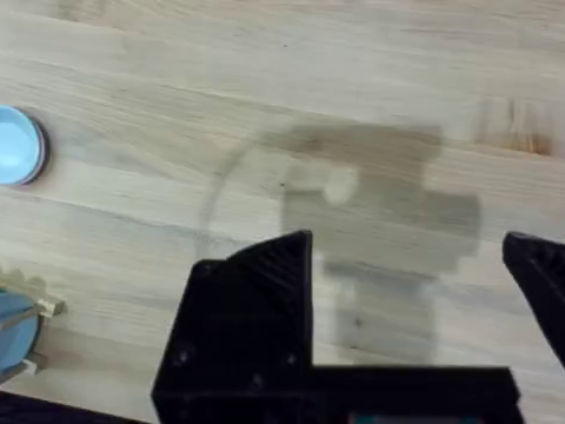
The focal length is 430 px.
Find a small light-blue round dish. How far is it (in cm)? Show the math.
Pixel: (5, 145)
Endpoints: (6, 105), (6, 185)
Size in pixels = 185 - 105 = 80 px
Real size ~ 8.3 cm
Distance from the camera = focal length * real size / size in pixels = 430 * 8.3 / 80 = 44.6 cm
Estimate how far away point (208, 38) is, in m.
0.433
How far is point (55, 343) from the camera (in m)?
0.477
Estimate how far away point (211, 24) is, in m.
0.432
